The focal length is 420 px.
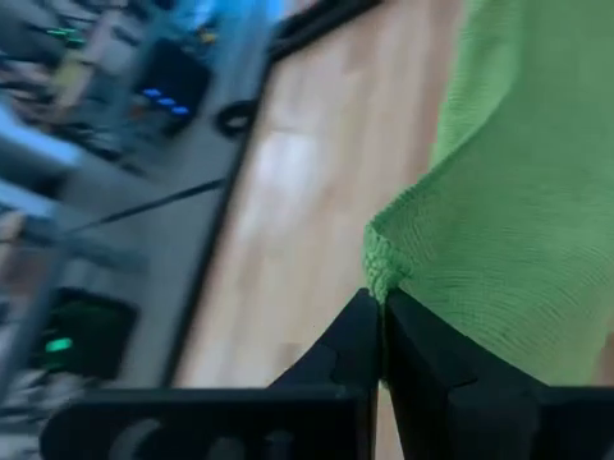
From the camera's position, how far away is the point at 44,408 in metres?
2.495

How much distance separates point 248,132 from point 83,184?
3.947 meters

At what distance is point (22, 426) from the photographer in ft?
8.028

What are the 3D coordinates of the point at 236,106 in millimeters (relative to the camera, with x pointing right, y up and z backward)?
(-120, 212, -724)

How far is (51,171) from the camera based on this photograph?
355.2 centimetres

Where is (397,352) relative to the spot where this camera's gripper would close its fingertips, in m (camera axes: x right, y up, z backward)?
(0.000, -0.005, 0.025)

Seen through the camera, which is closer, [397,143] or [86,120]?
[397,143]

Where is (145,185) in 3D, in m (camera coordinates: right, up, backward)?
(-1.275, 0.348, -3.385)

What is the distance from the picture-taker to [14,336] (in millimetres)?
2433

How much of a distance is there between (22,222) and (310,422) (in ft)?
9.721

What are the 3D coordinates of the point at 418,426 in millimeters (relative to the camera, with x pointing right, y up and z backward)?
(20, -34, -70)

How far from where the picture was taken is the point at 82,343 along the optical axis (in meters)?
2.620

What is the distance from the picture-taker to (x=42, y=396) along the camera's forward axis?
250.0 cm

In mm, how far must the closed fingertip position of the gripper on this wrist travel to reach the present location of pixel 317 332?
308

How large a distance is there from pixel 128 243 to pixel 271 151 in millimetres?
2956

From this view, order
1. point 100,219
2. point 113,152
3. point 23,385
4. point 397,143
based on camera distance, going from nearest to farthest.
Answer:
point 397,143, point 23,385, point 113,152, point 100,219

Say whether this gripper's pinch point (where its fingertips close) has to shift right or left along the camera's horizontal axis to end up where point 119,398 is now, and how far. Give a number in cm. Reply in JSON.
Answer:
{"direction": "left", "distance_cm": 3.4}

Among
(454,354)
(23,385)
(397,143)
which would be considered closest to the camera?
(454,354)

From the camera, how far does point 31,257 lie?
2.524m

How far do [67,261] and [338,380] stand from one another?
3087mm

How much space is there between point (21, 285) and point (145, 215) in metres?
0.989

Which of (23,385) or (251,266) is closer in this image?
(251,266)

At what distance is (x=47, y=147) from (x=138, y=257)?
4.256ft

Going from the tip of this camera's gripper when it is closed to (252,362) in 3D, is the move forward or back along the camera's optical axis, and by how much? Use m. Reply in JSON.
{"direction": "forward", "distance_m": 0.349}

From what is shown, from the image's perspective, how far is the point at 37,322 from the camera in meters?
2.498

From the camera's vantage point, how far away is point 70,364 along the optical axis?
2578 millimetres

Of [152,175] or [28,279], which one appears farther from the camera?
[152,175]
